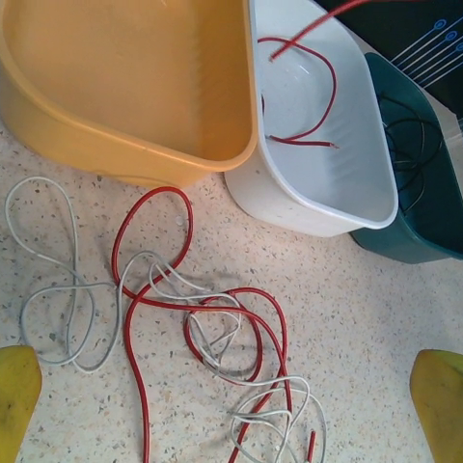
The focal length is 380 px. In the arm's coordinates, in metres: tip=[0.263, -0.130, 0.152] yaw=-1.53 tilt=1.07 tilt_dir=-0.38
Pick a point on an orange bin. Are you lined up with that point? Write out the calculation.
Orange bin: at (132, 91)
Going straight down, the gripper lands at: (63, 389)
Gap right in the image ~ 0.010 m
Gap up in the image ~ 0.212 m
Image right, in the arm's axes = (cos(yaw), sin(yaw)) = (cos(-1.53), sin(-1.53)) = (0.041, -0.999)
Image up, in the arm's axes = (-sin(yaw), cos(yaw)) = (0.999, 0.041)
Move = gap right * image right + gap up * image up = 0.010 * (0.041, -0.999) + 0.212 * (0.999, 0.041) = (0.212, -0.001) m
Target = tip + move = (0.263, -0.130) + (0.212, -0.001) = (0.475, -0.131) m
Distance to move = sqrt(0.212**2 + (-0.001)**2) = 0.212 m
Lined up (within 0.02 m)? 0.212 >= 0.02, so no
